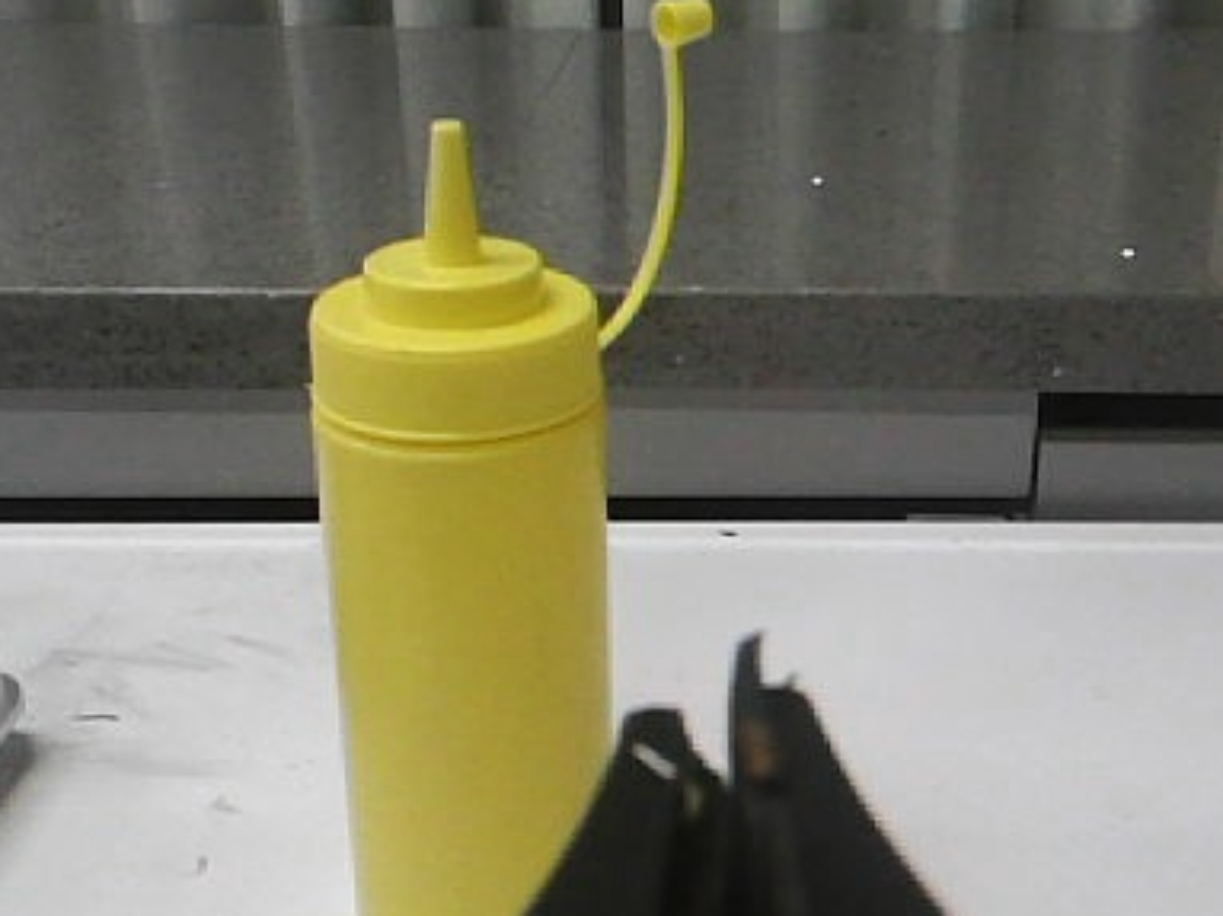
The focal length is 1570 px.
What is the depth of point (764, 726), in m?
0.107
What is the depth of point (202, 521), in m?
0.617
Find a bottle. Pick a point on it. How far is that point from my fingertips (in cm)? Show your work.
Where the fingertips would meet: at (733, 821), depth ≈ 11.7 cm
Bottle: at (458, 349), depth ≈ 31.1 cm
Forward = object depth - fingertip depth = 31.1 - 11.7 = 19.4 cm
Right of the fingertips ≈ -5.0 cm
Down from the fingertips ≈ -4.0 cm
Distance = √(forward² + right² + down²) = √(19.4² + (-5.0)² + (-4.0)²) = 20.4 cm
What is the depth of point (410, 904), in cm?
36.3
